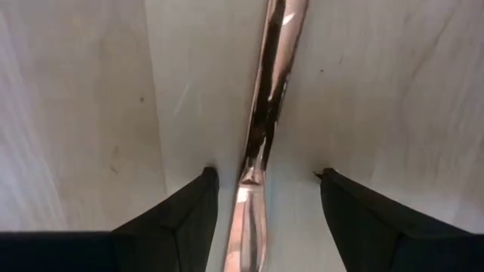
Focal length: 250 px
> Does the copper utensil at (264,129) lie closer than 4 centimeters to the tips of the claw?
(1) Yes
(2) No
1
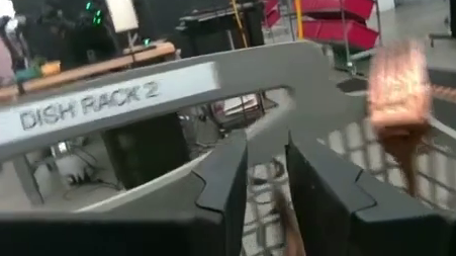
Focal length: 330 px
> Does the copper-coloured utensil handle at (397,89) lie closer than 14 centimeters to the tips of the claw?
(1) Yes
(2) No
1
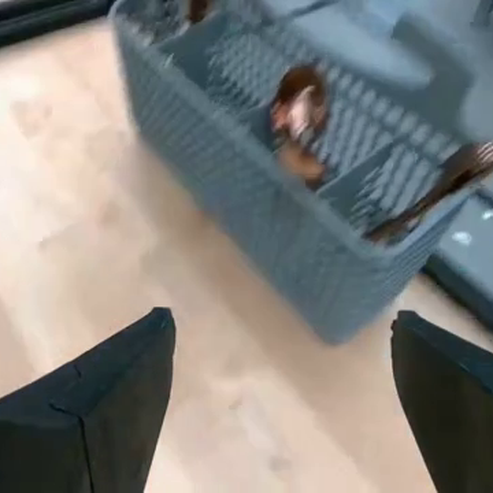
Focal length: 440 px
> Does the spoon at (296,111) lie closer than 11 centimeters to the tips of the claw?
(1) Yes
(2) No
2
